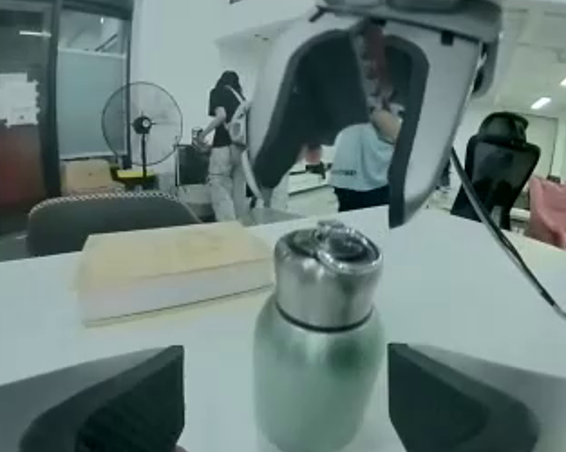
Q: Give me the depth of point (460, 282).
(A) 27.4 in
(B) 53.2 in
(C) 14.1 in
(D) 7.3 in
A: (C) 14.1 in
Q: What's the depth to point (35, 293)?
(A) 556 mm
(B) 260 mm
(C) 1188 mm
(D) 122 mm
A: (B) 260 mm
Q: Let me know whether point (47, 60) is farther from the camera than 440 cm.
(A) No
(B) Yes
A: (A) No
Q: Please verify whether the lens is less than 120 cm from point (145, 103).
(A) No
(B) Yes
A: (A) No
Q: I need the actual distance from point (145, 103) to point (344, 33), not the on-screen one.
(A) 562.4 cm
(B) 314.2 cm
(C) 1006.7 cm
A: (B) 314.2 cm
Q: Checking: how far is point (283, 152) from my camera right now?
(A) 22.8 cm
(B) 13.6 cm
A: (B) 13.6 cm
